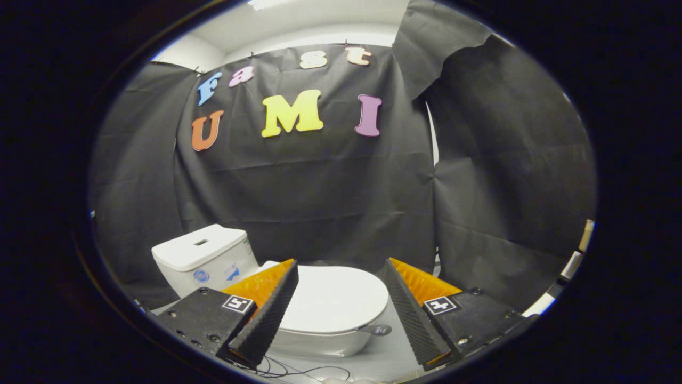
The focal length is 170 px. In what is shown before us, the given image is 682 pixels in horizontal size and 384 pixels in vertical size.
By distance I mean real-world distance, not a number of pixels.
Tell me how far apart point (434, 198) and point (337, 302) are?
2.688 ft

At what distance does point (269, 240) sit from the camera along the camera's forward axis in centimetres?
106.9

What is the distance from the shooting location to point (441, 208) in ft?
2.720

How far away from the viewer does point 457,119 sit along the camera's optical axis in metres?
0.567

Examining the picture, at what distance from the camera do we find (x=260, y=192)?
1005mm

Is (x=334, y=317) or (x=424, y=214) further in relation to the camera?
(x=424, y=214)

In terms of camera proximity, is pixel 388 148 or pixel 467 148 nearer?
pixel 467 148

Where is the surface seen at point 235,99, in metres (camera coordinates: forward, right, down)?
(0.865, -0.812, -0.803)

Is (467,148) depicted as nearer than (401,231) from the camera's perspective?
Yes

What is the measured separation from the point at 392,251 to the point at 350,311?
80.7cm

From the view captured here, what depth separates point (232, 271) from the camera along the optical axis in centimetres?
40.2

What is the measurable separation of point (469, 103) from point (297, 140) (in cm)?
92.9

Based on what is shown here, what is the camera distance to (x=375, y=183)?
1.026 m

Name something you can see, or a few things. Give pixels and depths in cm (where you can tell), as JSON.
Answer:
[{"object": "white bowl", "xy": [319, 344]}, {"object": "white tank", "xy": [205, 258]}, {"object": "pale floor", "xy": [389, 352]}, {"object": "square black-and-white marker", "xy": [237, 303]}, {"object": "toilet lid", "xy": [333, 301], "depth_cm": 36.4}]

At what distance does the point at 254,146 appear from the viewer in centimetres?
94.5

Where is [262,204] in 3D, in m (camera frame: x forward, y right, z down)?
(1.021, -0.537, 0.070)

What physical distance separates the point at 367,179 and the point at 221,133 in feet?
3.599

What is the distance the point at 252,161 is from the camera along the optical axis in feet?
3.154
